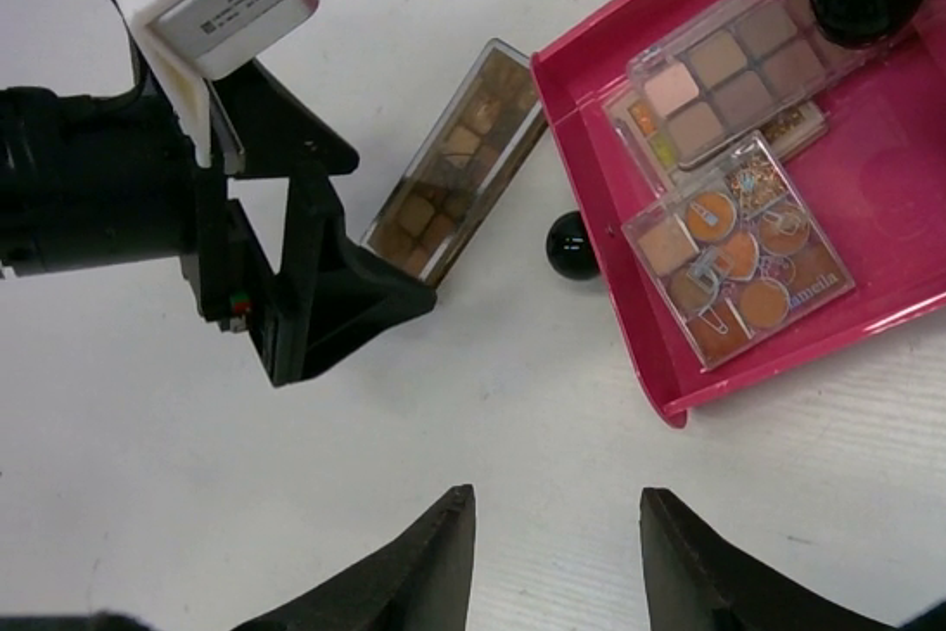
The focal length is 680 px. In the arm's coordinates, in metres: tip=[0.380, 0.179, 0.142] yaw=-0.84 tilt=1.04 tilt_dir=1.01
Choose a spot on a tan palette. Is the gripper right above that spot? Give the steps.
Tan palette: at (735, 59)
Where the gripper would land: (712, 500)
Error right in the picture ≈ 0.025 m
Error up in the picture ≈ 0.171 m
Picture right, in the arm's axes = (cos(yaw), sin(yaw)) = (cos(-0.84), sin(-0.84)) = (0.667, -0.745)
Picture up, in the arm's axes = (-sin(yaw), cos(yaw)) = (0.745, 0.667)
Move = error right * picture right + error up * picture up = 0.025 * (0.667, -0.745) + 0.171 * (0.745, 0.667) = (0.144, 0.095) m
Goal = tip + move = (0.380, 0.179) + (0.144, 0.095) = (0.524, 0.274) m
Distance to move = sqrt(0.144^2 + 0.095^2) = 0.173 m
Lined up (within 0.02 m)? 0.173 >= 0.02, so no
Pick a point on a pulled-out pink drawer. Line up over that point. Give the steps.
Pulled-out pink drawer: at (900, 312)
Where the gripper would land: (712, 500)
Error right in the picture ≈ 0.075 m
Error up in the picture ≈ 0.061 m
Picture right, in the arm's axes = (cos(yaw), sin(yaw)) = (cos(-0.84), sin(-0.84)) = (0.667, -0.745)
Picture up, in the arm's axes = (-sin(yaw), cos(yaw)) = (0.745, 0.667)
Move = error right * picture right + error up * picture up = 0.075 * (0.667, -0.745) + 0.061 * (0.745, 0.667) = (0.095, -0.015) m
Goal = tip + move = (0.380, 0.179) + (0.095, -0.015) = (0.475, 0.164) m
Distance to move = sqrt(0.095^2 + (-0.015)^2) = 0.096 m
Lined up before moving (within 0.02 m)? 0.096 >= 0.02, so no
